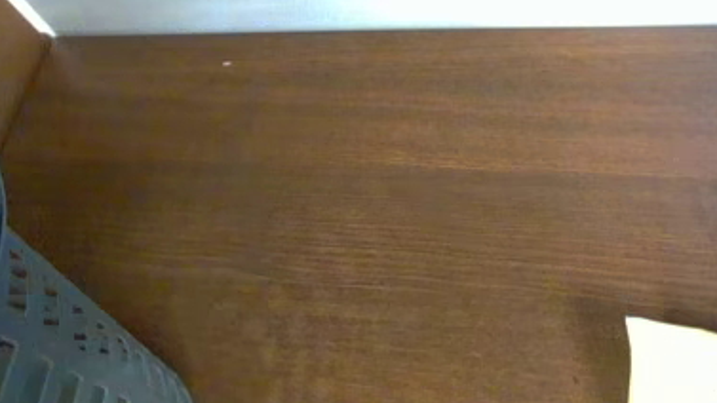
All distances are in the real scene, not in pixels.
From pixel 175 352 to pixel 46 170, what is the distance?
0.812 ft

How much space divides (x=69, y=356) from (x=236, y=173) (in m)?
0.297

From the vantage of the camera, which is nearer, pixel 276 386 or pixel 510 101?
pixel 276 386

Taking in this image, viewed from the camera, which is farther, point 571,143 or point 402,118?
point 402,118

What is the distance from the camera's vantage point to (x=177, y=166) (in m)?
0.568

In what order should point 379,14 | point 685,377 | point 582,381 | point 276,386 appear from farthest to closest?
point 379,14 → point 276,386 → point 582,381 → point 685,377

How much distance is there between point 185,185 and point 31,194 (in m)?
0.157

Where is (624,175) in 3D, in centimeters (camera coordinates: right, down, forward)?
(20.3, -2.0, 46.2)

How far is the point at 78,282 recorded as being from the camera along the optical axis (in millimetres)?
529

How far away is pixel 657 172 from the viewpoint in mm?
457

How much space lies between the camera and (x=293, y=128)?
55.9 centimetres

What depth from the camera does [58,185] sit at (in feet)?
1.935

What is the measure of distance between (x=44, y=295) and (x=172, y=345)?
237mm

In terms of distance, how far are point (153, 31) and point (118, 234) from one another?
0.239 metres

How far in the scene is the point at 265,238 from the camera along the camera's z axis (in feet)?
1.668

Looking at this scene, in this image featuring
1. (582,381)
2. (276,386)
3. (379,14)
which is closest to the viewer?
(582,381)

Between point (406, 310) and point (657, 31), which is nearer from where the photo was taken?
point (406, 310)

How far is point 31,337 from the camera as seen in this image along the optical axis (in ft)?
0.789

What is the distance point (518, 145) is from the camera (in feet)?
1.631

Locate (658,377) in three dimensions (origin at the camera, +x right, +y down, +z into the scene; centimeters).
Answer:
(18.0, 10.5, 35.3)

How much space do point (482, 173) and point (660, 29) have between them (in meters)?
0.204

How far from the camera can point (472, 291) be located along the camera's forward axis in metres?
0.445

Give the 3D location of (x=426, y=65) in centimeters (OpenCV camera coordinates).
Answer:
(6.2, -12.1, 55.9)
